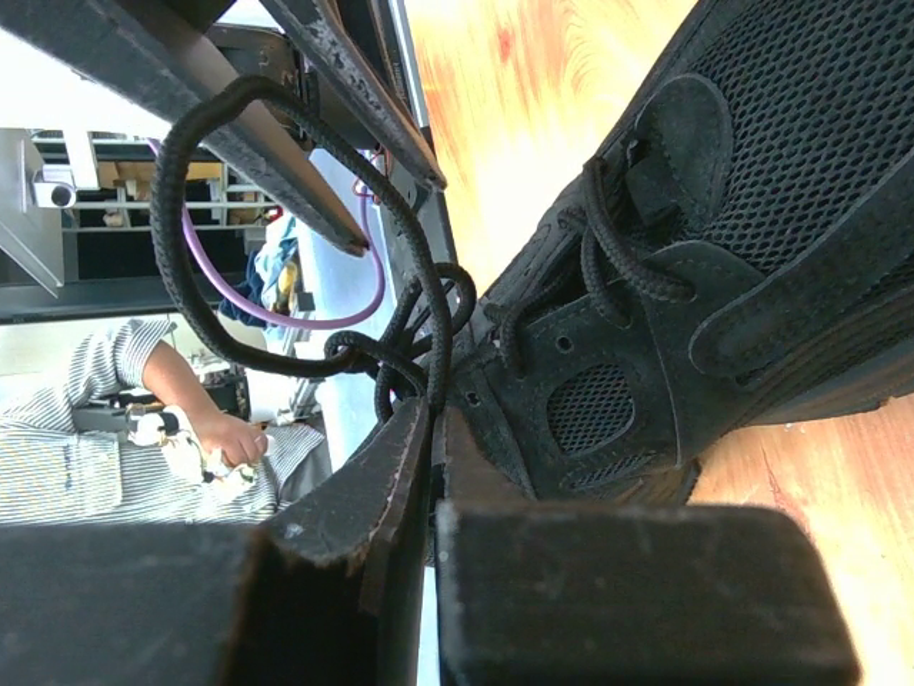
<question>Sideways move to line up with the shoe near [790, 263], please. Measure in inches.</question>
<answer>2.5 inches to the right.</answer>
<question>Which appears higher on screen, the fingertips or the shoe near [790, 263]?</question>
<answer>The shoe near [790, 263].</answer>
